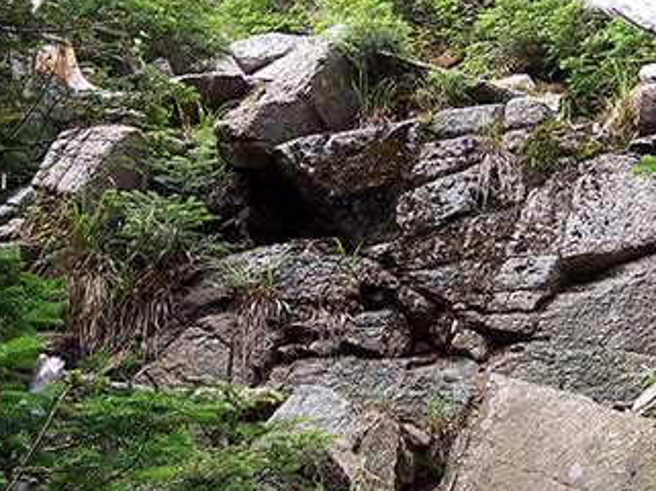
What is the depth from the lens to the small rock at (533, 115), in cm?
693.0
